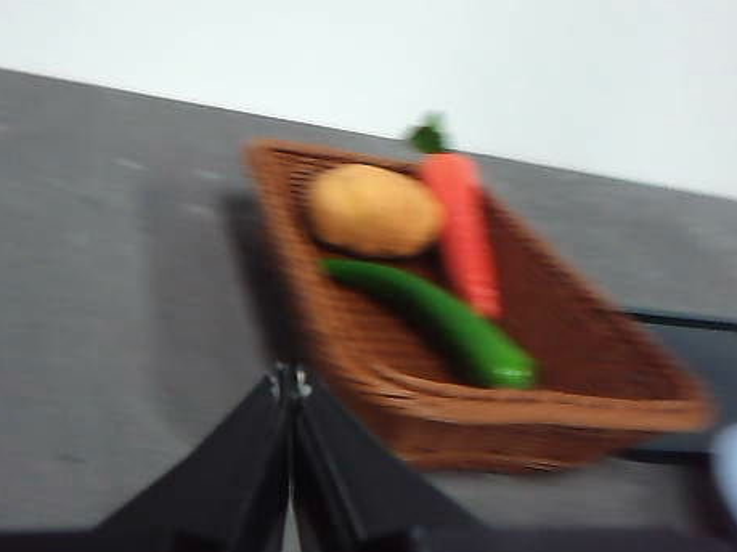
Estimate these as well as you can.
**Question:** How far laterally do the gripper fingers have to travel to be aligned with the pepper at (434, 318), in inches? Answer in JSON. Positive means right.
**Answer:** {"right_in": 3.2}

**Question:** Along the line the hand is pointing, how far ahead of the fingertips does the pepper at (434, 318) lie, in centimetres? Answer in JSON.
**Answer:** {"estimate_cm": 25.8}

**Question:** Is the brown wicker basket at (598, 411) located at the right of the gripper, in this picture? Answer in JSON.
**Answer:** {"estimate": true}

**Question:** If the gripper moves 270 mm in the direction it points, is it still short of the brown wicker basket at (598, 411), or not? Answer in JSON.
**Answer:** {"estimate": false}

